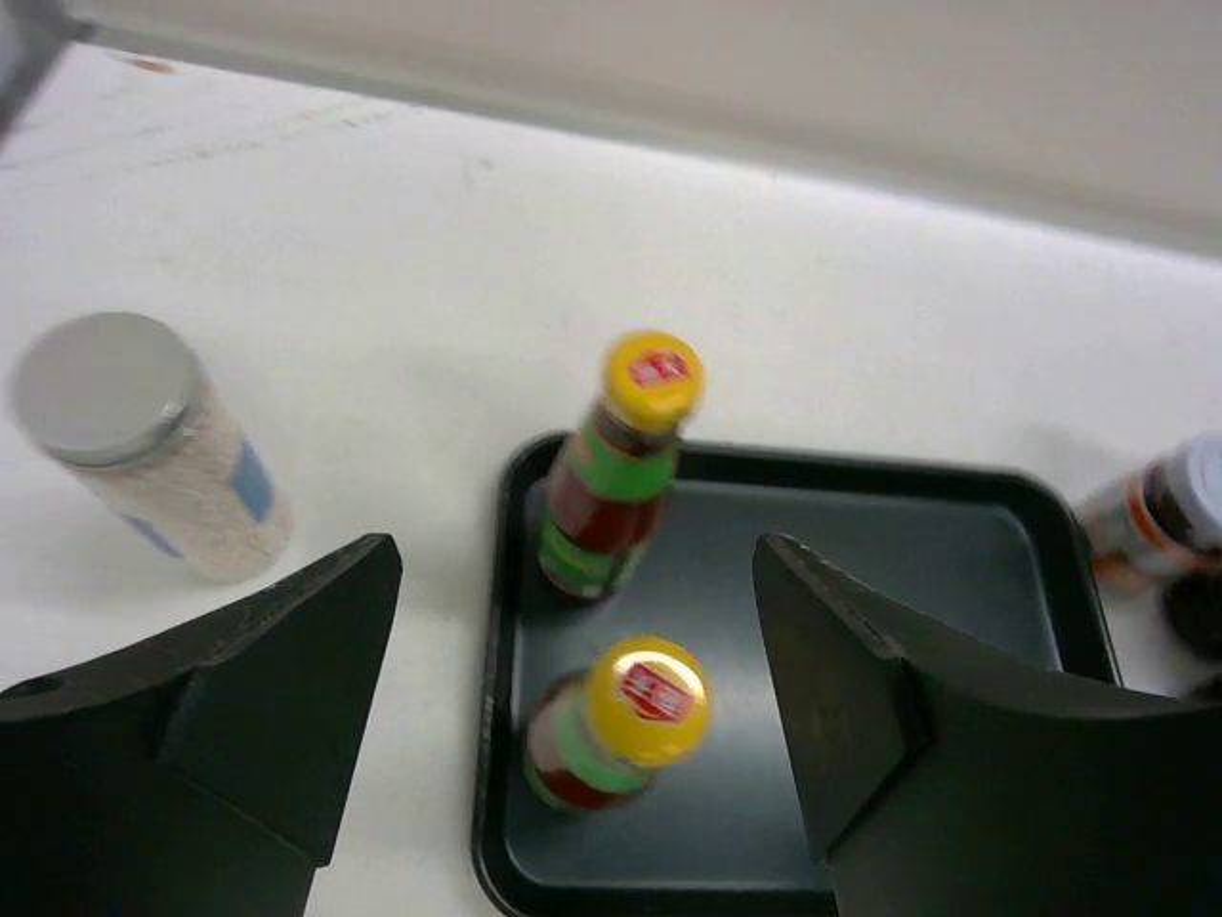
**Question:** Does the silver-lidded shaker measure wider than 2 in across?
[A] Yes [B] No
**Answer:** [A]

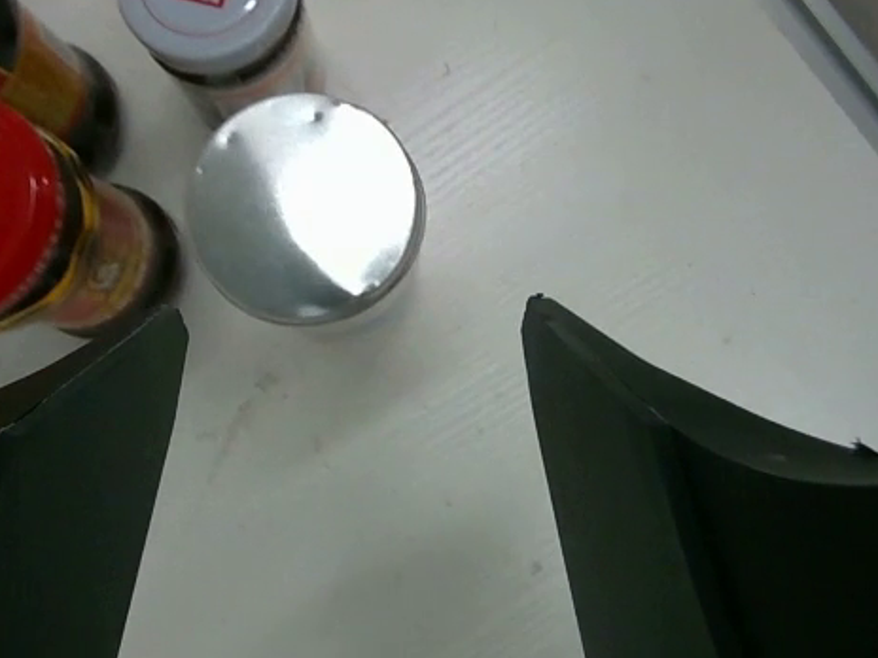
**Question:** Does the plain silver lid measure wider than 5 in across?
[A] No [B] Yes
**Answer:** [A]

